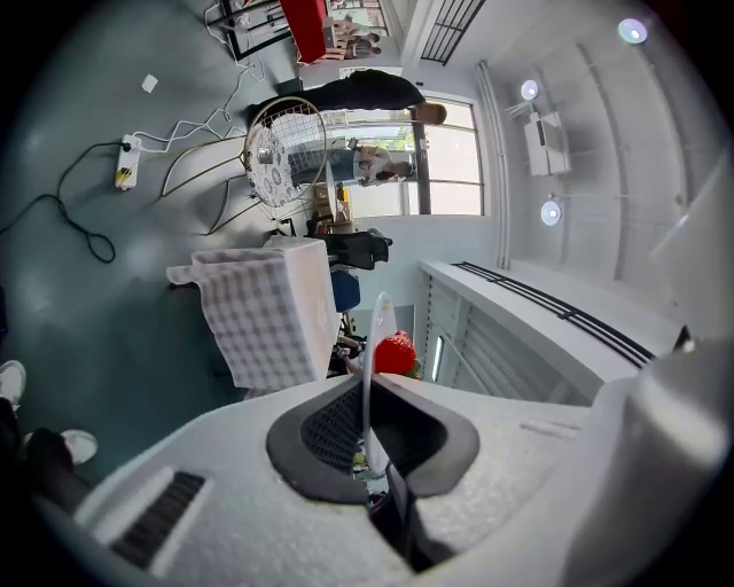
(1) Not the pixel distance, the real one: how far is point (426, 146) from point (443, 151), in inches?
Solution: about 20.3 inches
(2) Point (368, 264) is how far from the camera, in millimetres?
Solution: about 1807 millimetres
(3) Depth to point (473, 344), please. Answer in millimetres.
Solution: about 2668 millimetres
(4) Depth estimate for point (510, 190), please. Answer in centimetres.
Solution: about 343.4 centimetres
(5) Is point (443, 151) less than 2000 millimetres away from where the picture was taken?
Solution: nope
